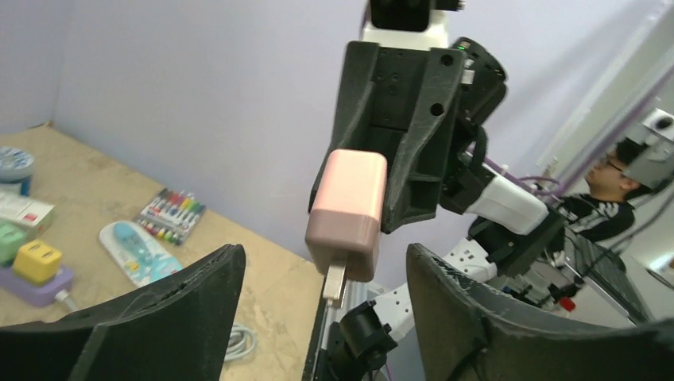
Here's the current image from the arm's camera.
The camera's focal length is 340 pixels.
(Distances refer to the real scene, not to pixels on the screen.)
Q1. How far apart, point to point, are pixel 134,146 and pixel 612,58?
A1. About 105.1 centimeters.

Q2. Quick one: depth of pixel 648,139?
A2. Looks like 63.8 centimeters.

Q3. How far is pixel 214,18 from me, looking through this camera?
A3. 65.8 centimeters from the camera.

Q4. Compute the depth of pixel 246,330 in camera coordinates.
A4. 53.3 centimeters, roughly.

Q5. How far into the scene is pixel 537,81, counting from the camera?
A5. Estimated at 71.4 centimeters.

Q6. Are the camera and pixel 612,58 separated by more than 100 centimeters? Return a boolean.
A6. false

